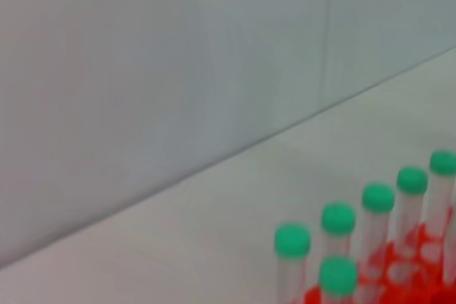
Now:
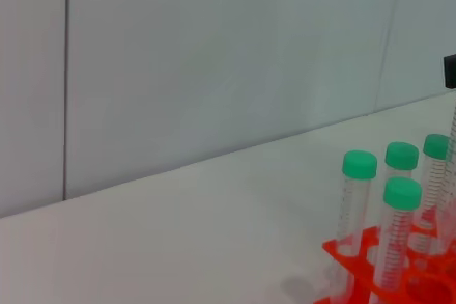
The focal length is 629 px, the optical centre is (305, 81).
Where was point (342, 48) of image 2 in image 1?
[282, 54]
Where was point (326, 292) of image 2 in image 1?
out of view
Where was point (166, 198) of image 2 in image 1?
[103, 255]
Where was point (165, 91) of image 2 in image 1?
[89, 138]
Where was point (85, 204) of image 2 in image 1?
[15, 275]
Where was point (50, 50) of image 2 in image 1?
out of view
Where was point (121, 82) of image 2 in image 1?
[38, 140]
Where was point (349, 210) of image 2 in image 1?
[286, 287]
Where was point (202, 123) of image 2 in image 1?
[137, 161]
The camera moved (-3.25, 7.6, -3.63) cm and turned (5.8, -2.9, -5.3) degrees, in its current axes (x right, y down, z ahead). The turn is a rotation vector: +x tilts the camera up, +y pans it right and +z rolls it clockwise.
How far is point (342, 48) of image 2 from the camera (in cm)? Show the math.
Match in image 1: (282, 54)
Lens distortion: small
With the camera's turn undone = (282, 54) rotated by (-5.8, 2.9, 5.3) degrees = (313, 117)
Shift in y = 117 - 48 = 69 px
Pixels from centre = 117 - 81 = 36 px
Depth = (focal length * move down - pixels from centre * move ahead) / shift = (629 * 7.6 - 36 * (-3.63)) / 69 = (4780.4 - (-130.68)) / 69 = 4911.08 / 69 = 71.2 cm
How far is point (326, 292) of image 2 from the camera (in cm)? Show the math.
Match in image 1: out of view, so can't triangulate
Depth by eye ≈ 45.0 cm
